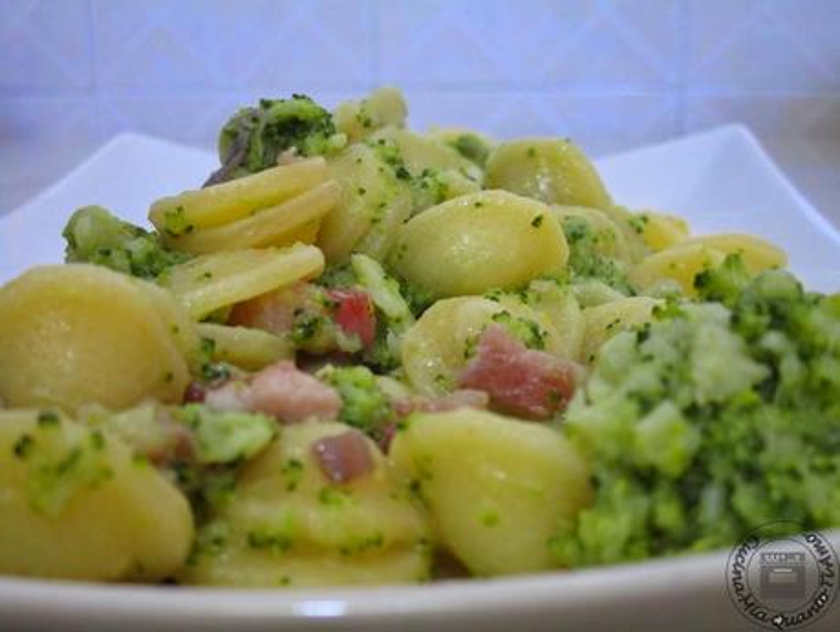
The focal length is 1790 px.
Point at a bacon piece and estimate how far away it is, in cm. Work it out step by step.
Location: (279, 394)
Edges: (207, 392), (339, 398)
Size in pixels = √((339 - 207)² + (398 - 392)²) = 132 px
Actual size ≈ 1.4 cm
Distance = focal length × actual size / size in pixels = 1790 × 1.4 / 132 = 19.0 cm
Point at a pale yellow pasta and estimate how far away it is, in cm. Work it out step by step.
Location: (315, 523)
Edges: (209, 526), (425, 519)
Size in pixels = √((425 - 209)² + (526 - 519)²) = 216 px
Actual size ≈ 2.1 cm
Distance = focal length × actual size / size in pixels = 1790 × 2.1 / 216 = 17.4 cm
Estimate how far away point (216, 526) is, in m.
0.178
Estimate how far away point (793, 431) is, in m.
0.175
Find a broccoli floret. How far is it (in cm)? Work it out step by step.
Location: (273, 136)
Edges: (205, 184), (330, 114)
Size in pixels = √((330 - 205)² + (184 - 114)²) = 143 px
Actual size ≈ 1.8 cm
Distance = focal length × actual size / size in pixels = 1790 × 1.8 / 143 = 22.5 cm
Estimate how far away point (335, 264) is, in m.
0.225
